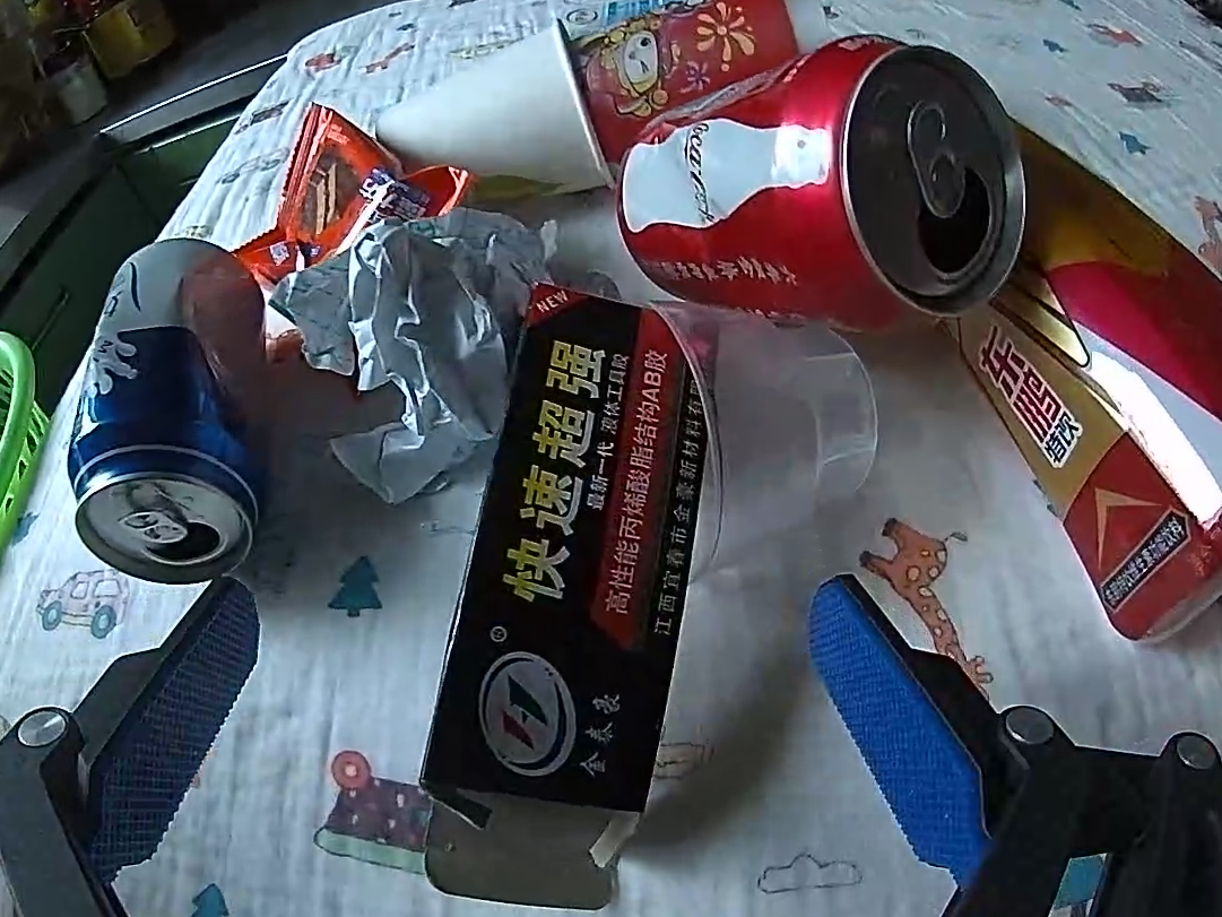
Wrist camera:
Query: After rotating the frame by 180°, which direction from the orange wrapper, right or left, would you look to find the paper cup?
Result: left
Query: Someone facing the camera is told to glance toward the red cola can @ (813, 186). With 12 o'clock straight ahead, should they glance nearer 9 o'clock or 3 o'clock?
Result: 9 o'clock
Query: Spin the picture half a turn in its own plane. Which side of the orange wrapper is the paper cup on then, right or left?
Result: left
Query: Suppose the image is rotated so its right edge becomes the top edge. Would the blue can @ (157, 412) be below or above the red cola can @ (813, 186)?
Result: below
Query: Is it false that the blue can @ (157, 412) is closer to the camera than the red cola can @ (813, 186)?
Result: yes
Query: Lowering the maximum range of a depth filter until one of the red cola can @ (813, 186) or the orange wrapper is dropped, which goes first?
Result: the orange wrapper
